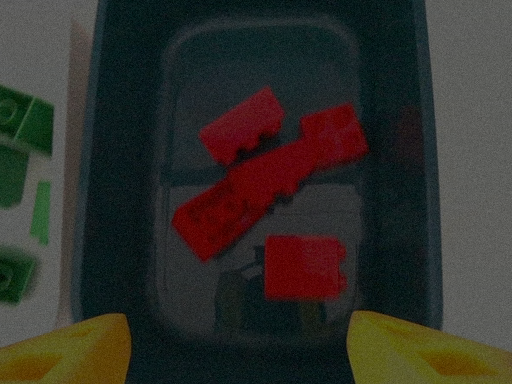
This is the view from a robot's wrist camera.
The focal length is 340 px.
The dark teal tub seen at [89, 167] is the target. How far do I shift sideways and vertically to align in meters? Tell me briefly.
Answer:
Move the gripper 0.071 meters left and 0.015 meters up.
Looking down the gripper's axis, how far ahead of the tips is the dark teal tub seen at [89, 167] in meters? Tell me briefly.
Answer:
0.086 meters along the approach axis.
